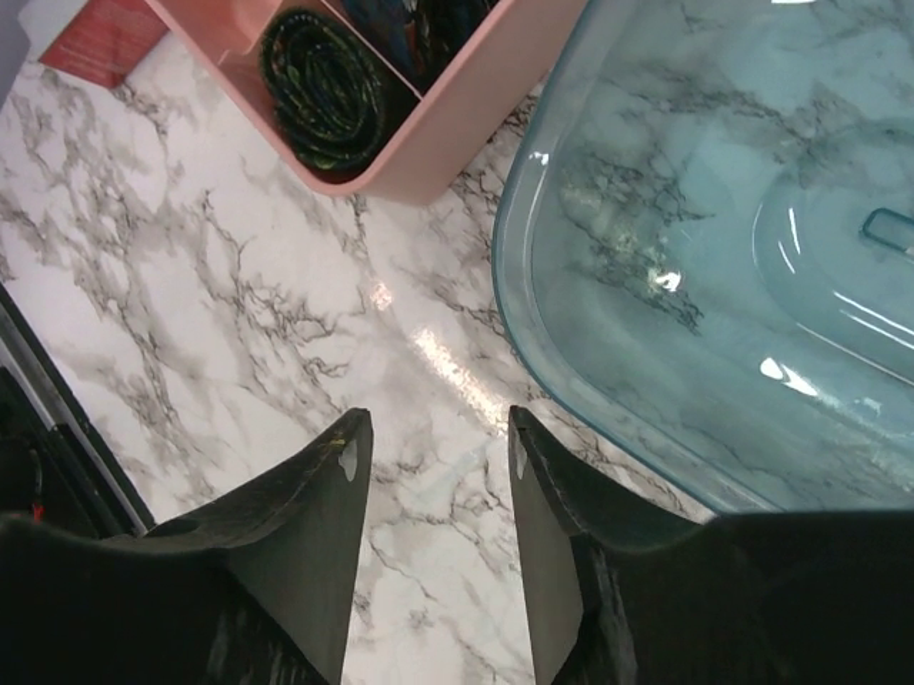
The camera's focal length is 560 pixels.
The Euclidean distance from the gripper fingertips to the pink tray at pixel 516,46 is 7.4 in.
